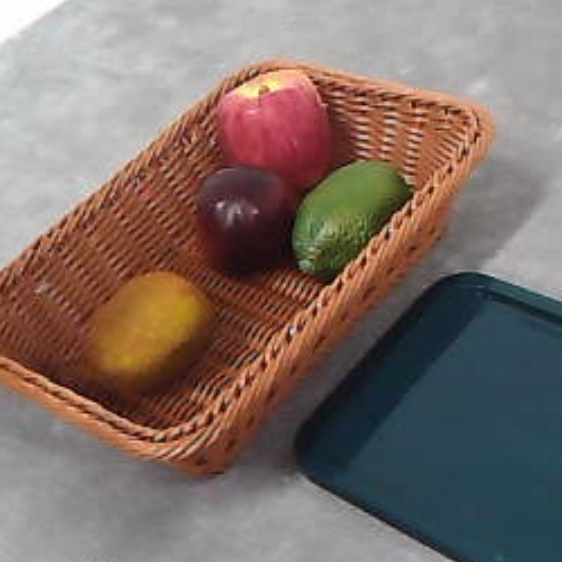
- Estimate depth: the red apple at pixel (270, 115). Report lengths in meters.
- About 0.595 meters from the camera.
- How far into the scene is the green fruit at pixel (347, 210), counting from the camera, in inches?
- That's 21.7 inches.
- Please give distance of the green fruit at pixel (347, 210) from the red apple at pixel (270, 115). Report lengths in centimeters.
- Straight line: 8.9 centimeters.
